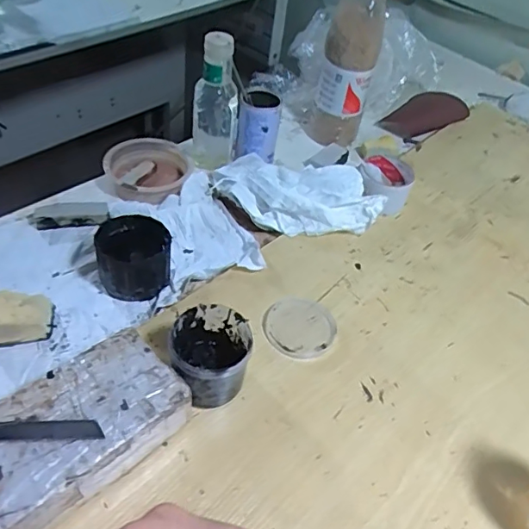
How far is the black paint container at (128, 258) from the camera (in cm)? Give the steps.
Edges: (132, 214), (132, 301)
True span ≈ 10.6 cm
Span in the image = 301 - 214 = 87 px
Focal length ≈ 520 px
Distance from the camera = focal length * true span / span in the image = 520 * 10.6 / 87 = 63.4 cm
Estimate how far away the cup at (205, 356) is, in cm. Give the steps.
Edges: (210, 303), (210, 408)
True span ≈ 10.8 cm
Span in the image = 408 - 303 = 105 px
Distance from the camera = focal length * true span / span in the image = 520 * 10.8 / 105 = 53.5 cm
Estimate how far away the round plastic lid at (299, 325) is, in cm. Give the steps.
Edges: (262, 327), (337, 327)
True span ≈ 8.8 cm
Span in the image = 337 - 262 = 75 px
Distance from the camera = focal length * true span / span in the image = 520 * 8.8 / 75 = 61.0 cm
